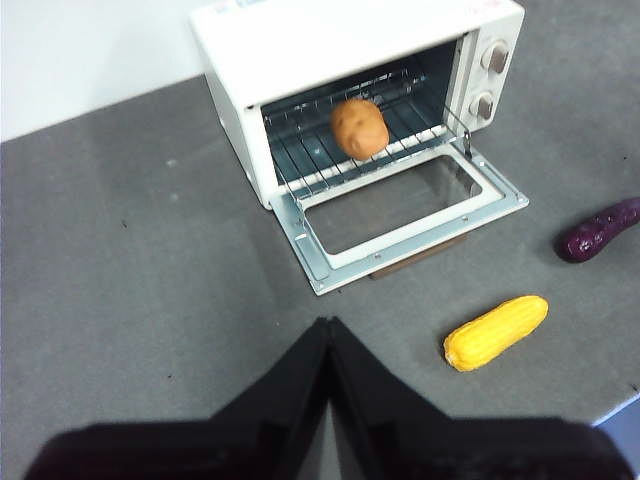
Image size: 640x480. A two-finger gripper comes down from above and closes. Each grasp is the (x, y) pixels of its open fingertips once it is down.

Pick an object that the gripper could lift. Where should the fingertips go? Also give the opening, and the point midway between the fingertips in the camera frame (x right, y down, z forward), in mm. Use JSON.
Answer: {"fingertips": [[476, 313], [515, 358]], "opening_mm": 61, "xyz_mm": [186, 104, 504]}

